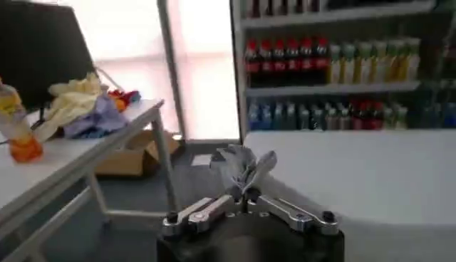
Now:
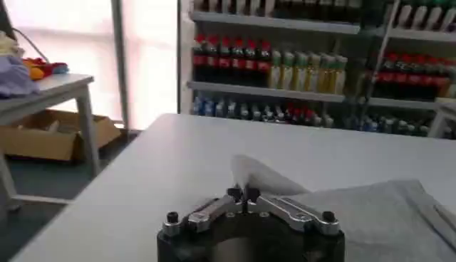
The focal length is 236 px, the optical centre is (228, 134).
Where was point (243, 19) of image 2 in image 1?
[295, 19]
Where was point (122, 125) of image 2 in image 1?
[180, 136]
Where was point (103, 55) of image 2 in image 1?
[158, 74]
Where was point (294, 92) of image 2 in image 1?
[359, 85]
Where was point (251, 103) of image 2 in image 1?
[310, 102]
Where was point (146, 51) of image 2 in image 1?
[196, 64]
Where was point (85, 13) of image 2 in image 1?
[139, 38]
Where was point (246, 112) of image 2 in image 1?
[306, 113]
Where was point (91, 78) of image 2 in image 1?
[162, 102]
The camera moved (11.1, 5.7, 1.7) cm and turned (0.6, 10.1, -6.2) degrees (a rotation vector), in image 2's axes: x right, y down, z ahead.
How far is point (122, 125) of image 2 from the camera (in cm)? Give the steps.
In image 1: (180, 136)
Lens distortion: small
Corrected for the turn = (180, 136) rotated by (-0.6, -10.1, 6.2) degrees = (135, 131)
Shift in x = 135 - 122 = 13 px
Pixels from centre = 135 - 228 = -93 px
Depth = (focal length * move right - pixels from centre * move ahead) / shift = (236 * 11.1 - (-93) * 1.7) / 13 = (2619.6 - (-158.1)) / 13 = 2777.7 / 13 = 213.7 cm
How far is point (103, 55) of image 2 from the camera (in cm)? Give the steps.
In image 1: (158, 74)
Lens distortion: small
Corrected for the turn = (158, 74) rotated by (-0.6, -10.1, 6.2) degrees = (118, 63)
Shift in x = 118 - 103 = 15 px
Pixels from centre = 118 - 228 = -110 px
Depth = (focal length * move right - pixels from centre * move ahead) / shift = (236 * 11.1 - (-110) * 1.7) / 15 = (2619.6 - (-187)) / 15 = 2806.6 / 15 = 187.1 cm
